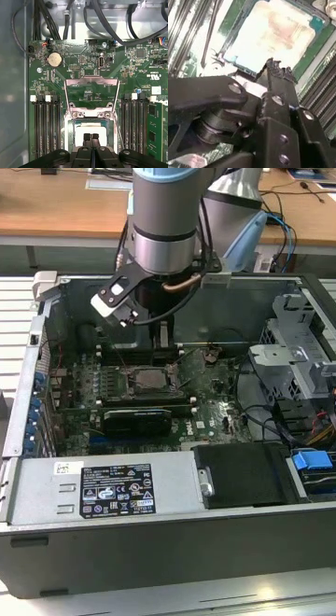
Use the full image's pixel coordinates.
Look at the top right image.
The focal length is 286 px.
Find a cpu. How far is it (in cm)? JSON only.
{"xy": [274, 34], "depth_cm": 17.7}
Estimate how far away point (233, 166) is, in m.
0.08
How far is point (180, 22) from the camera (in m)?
0.18
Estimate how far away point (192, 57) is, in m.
0.19
